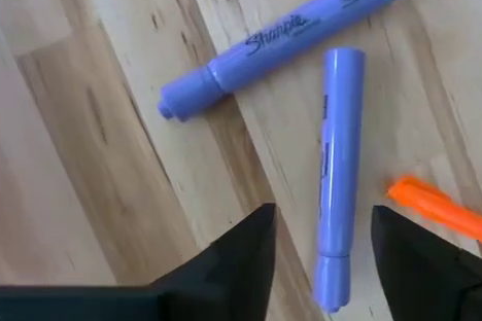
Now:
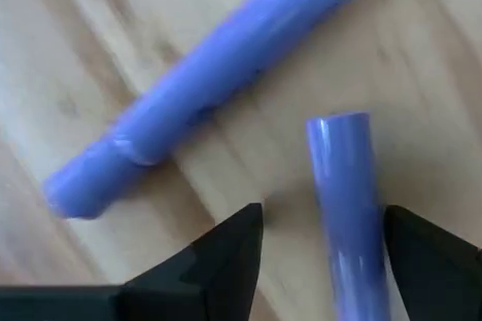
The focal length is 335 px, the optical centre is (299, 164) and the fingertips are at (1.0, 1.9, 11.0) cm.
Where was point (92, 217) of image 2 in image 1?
[180, 120]
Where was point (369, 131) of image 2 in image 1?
[364, 67]
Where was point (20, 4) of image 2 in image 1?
out of view
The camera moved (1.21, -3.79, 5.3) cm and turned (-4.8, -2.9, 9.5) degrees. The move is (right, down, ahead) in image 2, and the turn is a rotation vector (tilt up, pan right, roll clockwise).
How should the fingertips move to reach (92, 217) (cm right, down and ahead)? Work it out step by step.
In image 1: (180, 120)
Lens distortion: small
Without the rotation = (180, 120) rotated by (4.8, 2.9, -9.5) degrees = (190, 111)
Shift in y = 111 − 217 = -106 px
Pixels from centre = 111 − 164 = -53 px
Depth = (focal length × move down − pixels from centre × move ahead) / shift = (335 × (-3.79) − (-53) × 5.3) / (-106) = (-1269.65 − (-280.9)) / (-106) = -988.75 / (-106) = 9.3 cm
Right of the camera = (x − centre x) × depth / focal length = (92 − 299) × 9.3 / 335 = -5.7 cm
Down from the camera = (y − centre y) × depth / focal length = (217 − 164) × 9.3 / 335 = 1.5 cm
From the fingertips = (right, down, depth) − fingertips = (-5.7, 1.5, 9.3) − (1.0, 1.9, 11.0) = (-6.7, -0.4, -1.7) cm
Would the fingertips close on that exact spot? no
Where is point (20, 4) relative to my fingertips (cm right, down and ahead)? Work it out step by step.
In image 1: out of view, so can't triangulate
Estimated depth ≈ 10.3 cm
Right of the camera = (x − centre x) × depth / focal length = (20 − 299) × 10.3 / 335 = -8.6 cm
Down from the camera = (y − centre y) × depth / focal length = (4 − 164) × 10.3 / 335 = -4.9 cm
From the fingertips = (right, down, depth) − fingertips = (-8.6, -4.9, 10.3) − (1.0, 1.9, 11.0) = (-9.6, -6.8, -0.7) cm
Would the fingertips close on that exact spot? no
